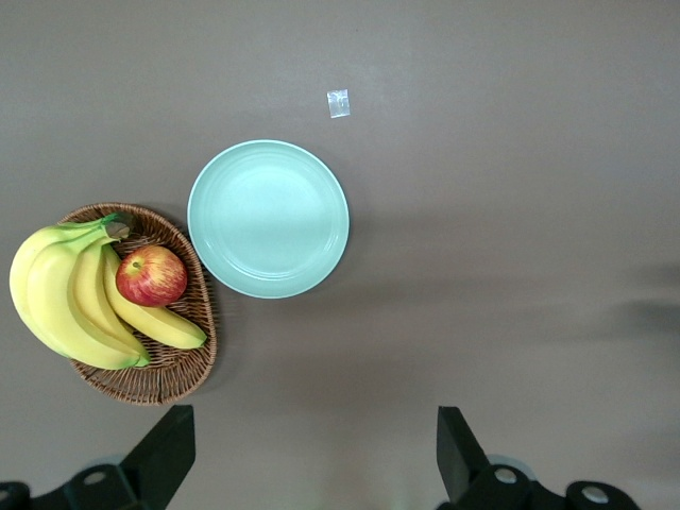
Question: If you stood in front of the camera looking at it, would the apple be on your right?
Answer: Yes.

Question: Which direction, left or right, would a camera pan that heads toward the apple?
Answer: Left.

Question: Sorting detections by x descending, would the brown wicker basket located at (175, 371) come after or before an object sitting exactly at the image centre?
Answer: After.

